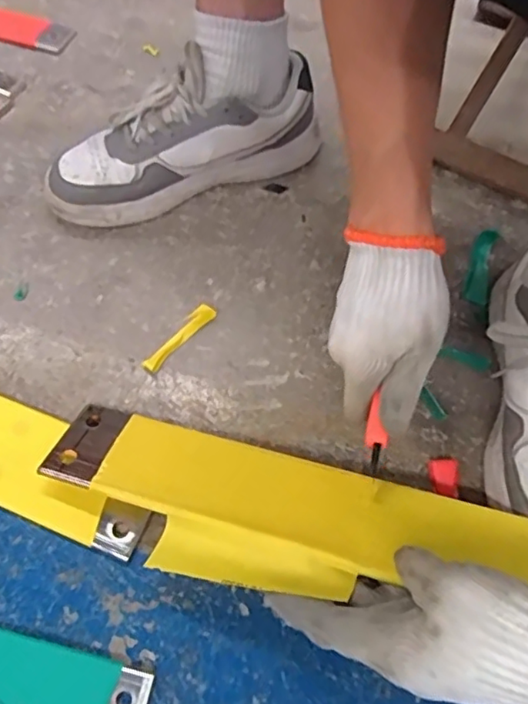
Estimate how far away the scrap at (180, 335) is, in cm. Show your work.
Edge pixels: (144, 370), (212, 306)
True size ≈ 8.4 cm
Size in pixels = √((212 - 144)² + (370 - 306)²) = 93 px
Focal length ≈ 580 px
Distance from the camera = focal length × true size / size in pixels = 580 × 8.4 / 93 = 52.4 cm
